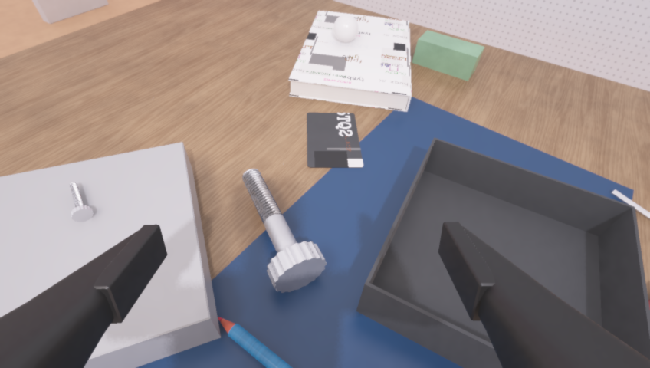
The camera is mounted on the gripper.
Estimate depth: the block at (448, 54). A rough figure will do.
About 434mm.
What is the distance between the camera and the card at (333, 140)? A rough figure will do.
About 345mm.
What's the distance from my viewpoint to the book at (356, 64)? A rough figure will do.
About 411mm.
Is the bolt at (294, 258) less than 400mm from the camera?
Yes.
Tell me how far into the scene pixel (21, 101) sits, measured from the camera. A rough figure will do.
About 366mm.
The tray at (523, 229) is how far from the camera? A rough figure will do.
About 279mm.
